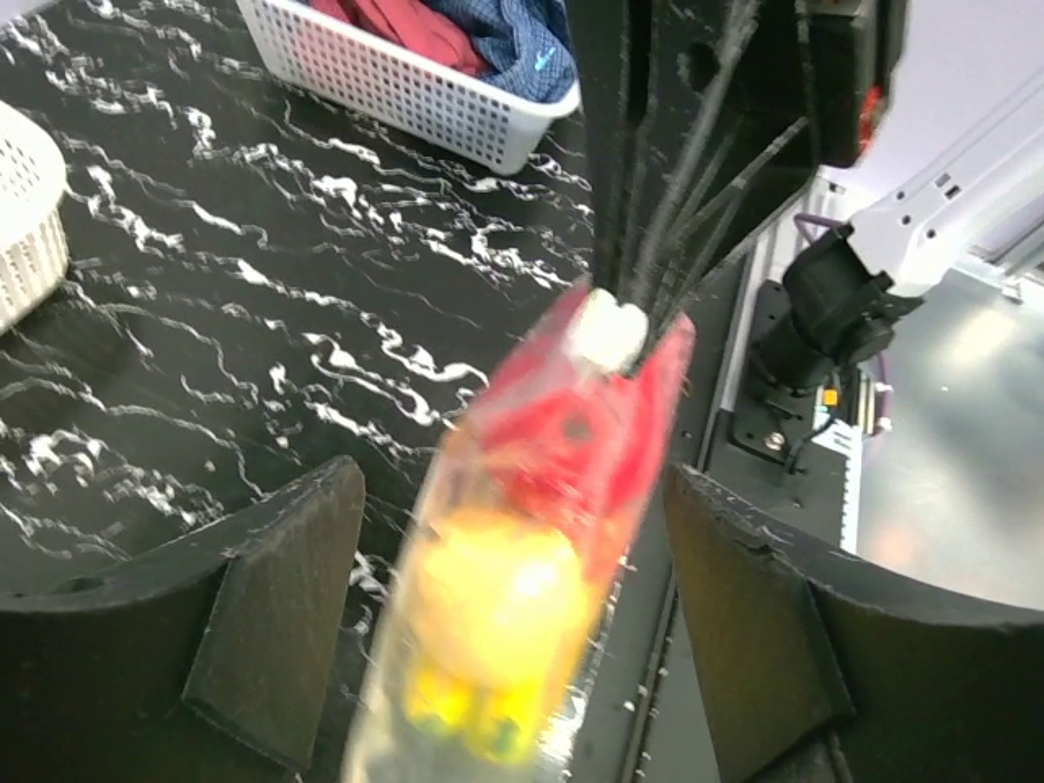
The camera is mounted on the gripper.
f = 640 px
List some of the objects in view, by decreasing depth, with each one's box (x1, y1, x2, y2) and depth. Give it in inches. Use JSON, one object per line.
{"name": "blue cloth", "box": [426, 0, 577, 103], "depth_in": 23.2}
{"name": "white plastic basket", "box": [237, 0, 579, 175], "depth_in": 22.5}
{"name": "white plastic basket", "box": [0, 101, 69, 331], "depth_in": 16.7}

